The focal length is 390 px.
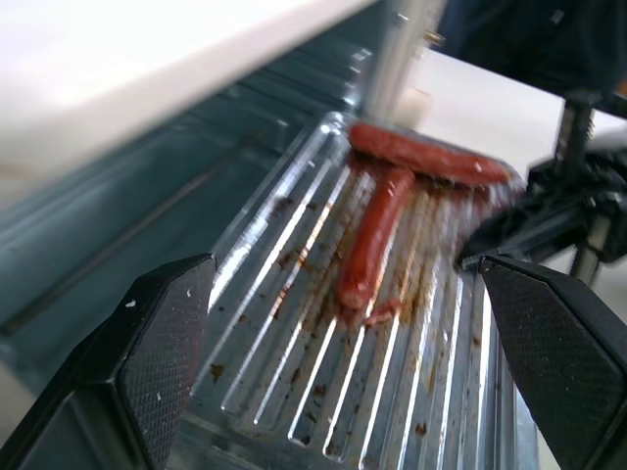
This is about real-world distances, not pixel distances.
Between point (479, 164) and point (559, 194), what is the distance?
0.191ft

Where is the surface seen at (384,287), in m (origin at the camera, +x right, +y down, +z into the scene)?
(0.038, 0.027, 0.204)

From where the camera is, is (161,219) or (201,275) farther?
(161,219)

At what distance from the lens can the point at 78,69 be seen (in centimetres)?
6.5

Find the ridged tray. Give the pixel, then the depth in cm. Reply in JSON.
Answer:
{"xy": [371, 392], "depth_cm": 16.7}

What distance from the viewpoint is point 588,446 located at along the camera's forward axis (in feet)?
0.21

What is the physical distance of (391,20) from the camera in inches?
9.43

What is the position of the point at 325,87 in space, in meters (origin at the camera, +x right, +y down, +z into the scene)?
(0.009, -0.111, 0.285)

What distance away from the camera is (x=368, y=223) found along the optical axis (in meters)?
0.21

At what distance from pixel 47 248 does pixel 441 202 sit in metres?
0.24

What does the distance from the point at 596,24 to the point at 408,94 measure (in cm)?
79.0

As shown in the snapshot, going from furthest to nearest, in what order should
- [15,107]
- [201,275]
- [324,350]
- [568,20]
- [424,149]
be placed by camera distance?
[568,20], [424,149], [324,350], [201,275], [15,107]

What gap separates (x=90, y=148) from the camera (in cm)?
6.6

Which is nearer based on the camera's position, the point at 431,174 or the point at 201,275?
the point at 201,275

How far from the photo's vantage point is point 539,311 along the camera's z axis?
0.254 feet

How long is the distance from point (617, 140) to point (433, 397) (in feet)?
0.55

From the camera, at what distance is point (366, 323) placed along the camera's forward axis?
0.620 feet

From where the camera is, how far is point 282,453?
0.14m
